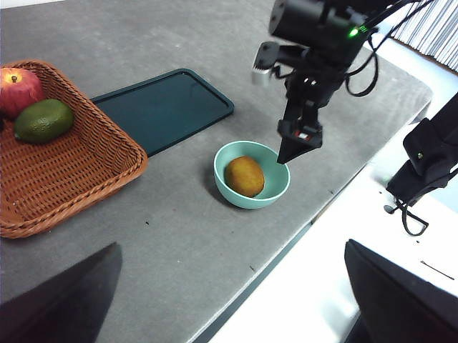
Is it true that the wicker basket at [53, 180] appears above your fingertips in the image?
Yes.
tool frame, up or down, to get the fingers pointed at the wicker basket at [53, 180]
Down.
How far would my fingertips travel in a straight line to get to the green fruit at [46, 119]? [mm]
Roughly 442 mm.
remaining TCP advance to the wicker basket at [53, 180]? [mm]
Roughly 316 mm.
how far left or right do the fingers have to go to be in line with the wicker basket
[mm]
Left by 253 mm.
